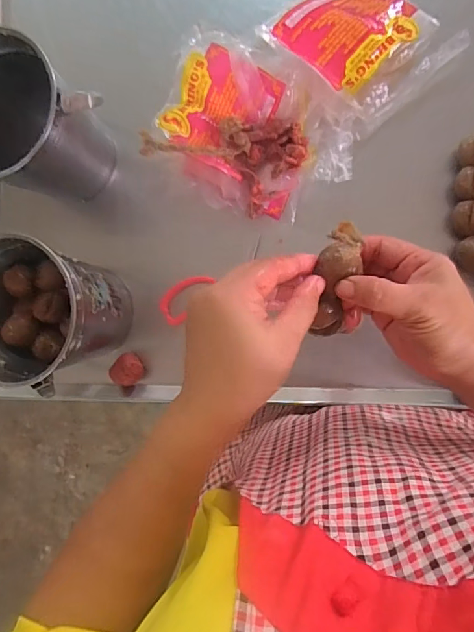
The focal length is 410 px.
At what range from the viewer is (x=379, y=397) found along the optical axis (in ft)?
1.417

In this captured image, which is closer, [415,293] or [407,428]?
[415,293]

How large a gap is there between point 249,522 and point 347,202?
33.7 cm

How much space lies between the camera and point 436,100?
0.416 m

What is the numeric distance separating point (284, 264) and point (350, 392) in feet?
0.731

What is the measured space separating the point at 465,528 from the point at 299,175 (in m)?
0.348

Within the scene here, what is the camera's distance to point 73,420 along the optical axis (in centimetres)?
138.5

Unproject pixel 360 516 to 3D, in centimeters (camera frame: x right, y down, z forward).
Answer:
(6.8, 11.0, 22.4)

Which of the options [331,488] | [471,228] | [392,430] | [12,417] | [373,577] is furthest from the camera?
[12,417]

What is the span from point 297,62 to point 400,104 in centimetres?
11.5

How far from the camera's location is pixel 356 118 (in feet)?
1.373

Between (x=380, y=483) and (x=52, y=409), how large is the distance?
4.386 ft

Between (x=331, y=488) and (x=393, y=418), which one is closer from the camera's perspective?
(x=331, y=488)

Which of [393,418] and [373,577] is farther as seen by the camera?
[393,418]

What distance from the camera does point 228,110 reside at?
43.3 cm

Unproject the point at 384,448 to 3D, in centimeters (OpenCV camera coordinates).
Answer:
(10.7, 9.5, 29.4)

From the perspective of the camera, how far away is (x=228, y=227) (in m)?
0.468

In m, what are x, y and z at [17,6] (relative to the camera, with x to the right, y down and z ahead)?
(-0.276, -0.389, 0.511)

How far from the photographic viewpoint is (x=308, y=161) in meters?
0.427

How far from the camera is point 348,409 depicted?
0.369 meters

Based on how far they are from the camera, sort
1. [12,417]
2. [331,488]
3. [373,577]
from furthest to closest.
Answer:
[12,417] > [331,488] > [373,577]

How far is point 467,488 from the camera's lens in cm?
22.0

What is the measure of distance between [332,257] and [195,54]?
0.289 meters
